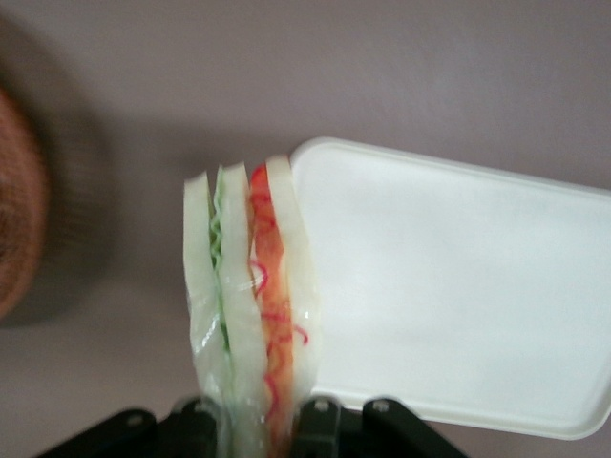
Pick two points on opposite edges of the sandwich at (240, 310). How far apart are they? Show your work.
Actual size: about 4.3 cm
Edge pixels: (190, 315), (318, 303)
Size in pixels = sqrt((318 - 190)^2 + (315 - 303)^2) = 129 px
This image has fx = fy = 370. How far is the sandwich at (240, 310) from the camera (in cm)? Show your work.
Depth = focal length * actual size / size in pixels = 370 * 4.3 / 129 = 12.3 cm
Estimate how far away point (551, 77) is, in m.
0.298
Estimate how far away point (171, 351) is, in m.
0.368
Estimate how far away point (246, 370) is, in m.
0.112
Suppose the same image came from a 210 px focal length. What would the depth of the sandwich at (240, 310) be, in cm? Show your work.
Depth = focal length * actual size / size in pixels = 210 * 4.3 / 129 = 7.0 cm
